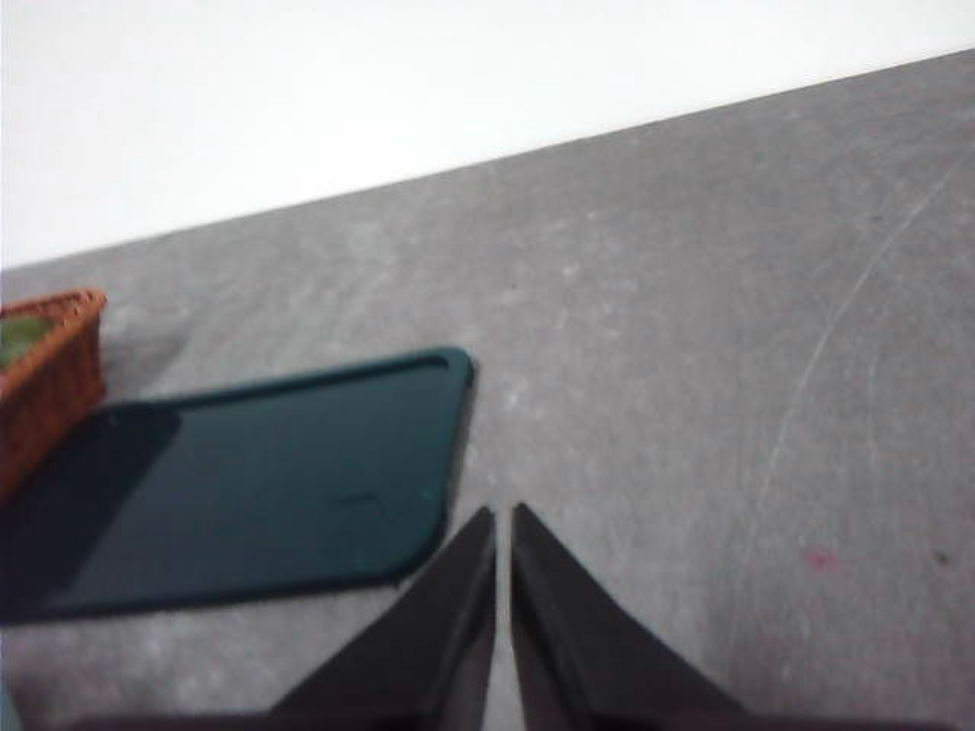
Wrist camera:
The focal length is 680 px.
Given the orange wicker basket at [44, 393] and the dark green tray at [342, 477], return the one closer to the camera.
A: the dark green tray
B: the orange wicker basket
A
